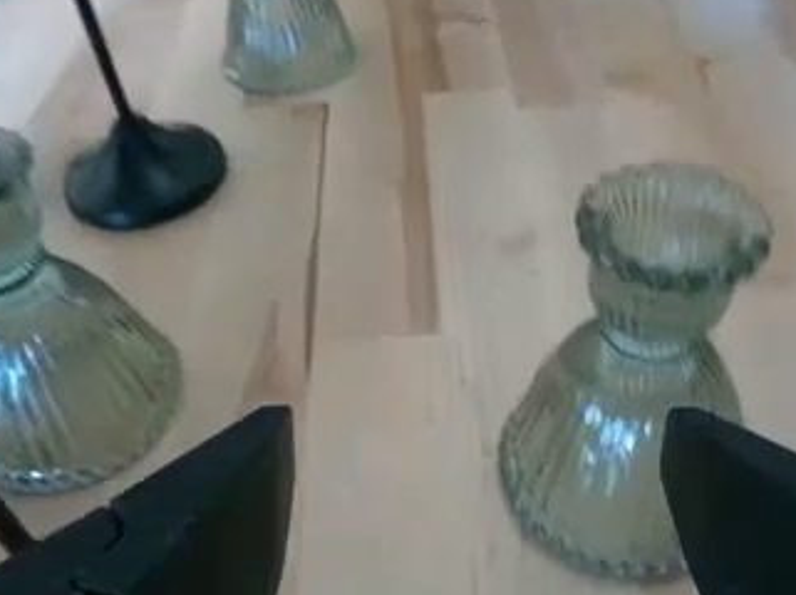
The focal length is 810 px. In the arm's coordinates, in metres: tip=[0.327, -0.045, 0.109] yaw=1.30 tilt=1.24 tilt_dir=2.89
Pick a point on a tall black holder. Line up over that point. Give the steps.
Tall black holder: at (150, 172)
Spot straight below the gripper: below the image
Offset right in the image ≈ -0.121 m
Offset up in the image ≈ 0.215 m
Image right, in the arm's axes = (cos(yaw), sin(yaw)) = (cos(1.30), sin(1.30)) = (0.267, 0.964)
Image up, in the arm's axes = (-sin(yaw), cos(yaw)) = (-0.964, 0.267)
Move = offset right × image right + offset up × image up = -0.121 × (0.267, 0.964) + 0.215 × (-0.964, 0.267) = (-0.240, -0.059) m
Target = tip + move = (0.327, -0.045) + (-0.240, -0.059) = (0.087, -0.104) m
Distance to move = √((-0.240)² + (-0.059)²) = 0.247 m
Lined up already (within 0.02 m)? 0.247 ≥ 0.02, so no
